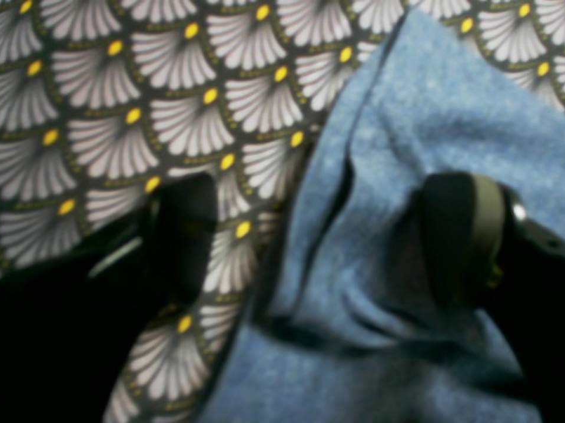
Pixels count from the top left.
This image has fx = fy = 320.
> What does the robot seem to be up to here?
Handling or folding fabric
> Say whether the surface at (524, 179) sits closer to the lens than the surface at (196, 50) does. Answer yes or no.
yes
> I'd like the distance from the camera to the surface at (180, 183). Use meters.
0.083
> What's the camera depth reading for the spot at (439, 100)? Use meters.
0.116
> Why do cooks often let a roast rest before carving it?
Resting lets the juices settle back through the meat so it stays moist when cut.
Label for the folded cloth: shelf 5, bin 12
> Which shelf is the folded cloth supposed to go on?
The folded cloth should go on shelf 5.
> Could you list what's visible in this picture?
Blue cloth, fan-patterned fabric, two dark gripper fingers
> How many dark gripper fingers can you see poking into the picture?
Two
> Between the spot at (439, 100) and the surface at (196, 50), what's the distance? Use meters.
0.095
